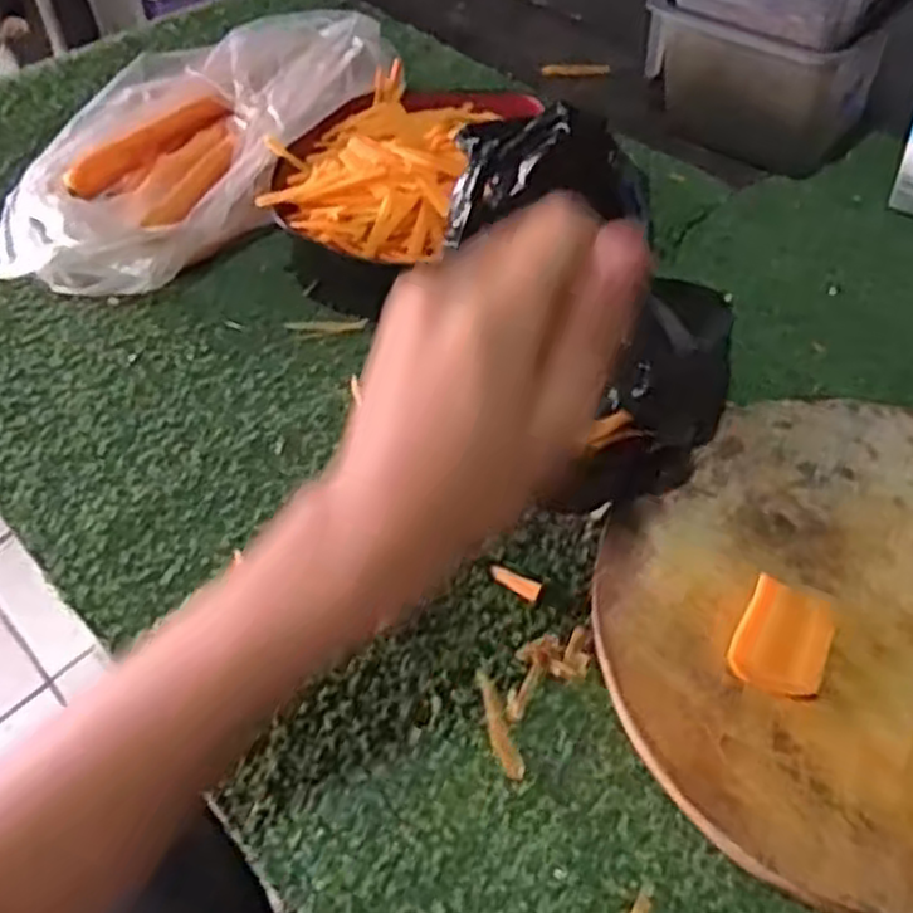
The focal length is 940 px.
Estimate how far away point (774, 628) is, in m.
0.385
